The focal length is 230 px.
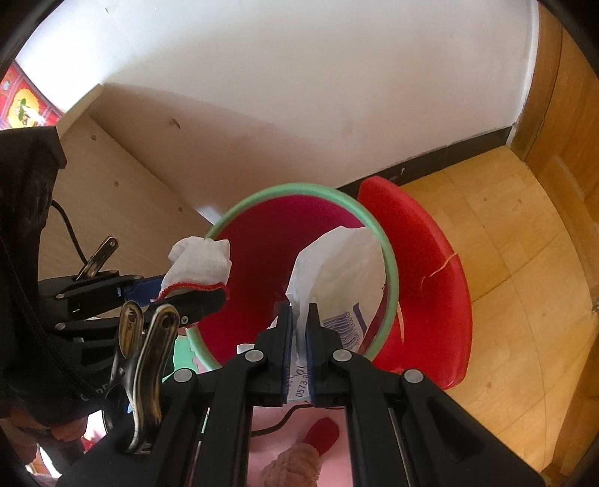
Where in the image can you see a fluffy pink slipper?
[295, 468]

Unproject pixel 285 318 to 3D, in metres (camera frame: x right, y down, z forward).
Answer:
(-0.007, 0.032, 0.106)

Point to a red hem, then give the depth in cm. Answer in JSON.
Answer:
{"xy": [198, 286], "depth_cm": 12.3}

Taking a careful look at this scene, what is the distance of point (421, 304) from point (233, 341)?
0.791ft

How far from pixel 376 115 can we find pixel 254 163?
1.125 ft

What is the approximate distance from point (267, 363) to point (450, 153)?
0.937 m

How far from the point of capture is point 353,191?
2.468 ft

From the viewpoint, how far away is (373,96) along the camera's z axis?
44.4 centimetres

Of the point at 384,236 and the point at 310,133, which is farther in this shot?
the point at 310,133

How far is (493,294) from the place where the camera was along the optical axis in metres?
0.529

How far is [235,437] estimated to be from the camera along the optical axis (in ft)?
0.139

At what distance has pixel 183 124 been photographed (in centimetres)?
38.3

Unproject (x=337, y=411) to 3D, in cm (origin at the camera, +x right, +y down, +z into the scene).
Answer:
(11.1, 47.6, 55.5)

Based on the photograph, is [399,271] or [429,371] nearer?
[429,371]

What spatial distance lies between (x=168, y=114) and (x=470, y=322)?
57.9 centimetres

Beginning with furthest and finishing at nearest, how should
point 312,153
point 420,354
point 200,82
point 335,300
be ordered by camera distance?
point 312,153 > point 200,82 > point 420,354 > point 335,300

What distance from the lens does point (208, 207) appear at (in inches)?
24.41

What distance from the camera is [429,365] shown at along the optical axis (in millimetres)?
212

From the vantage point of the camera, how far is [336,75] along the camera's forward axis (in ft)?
1.251
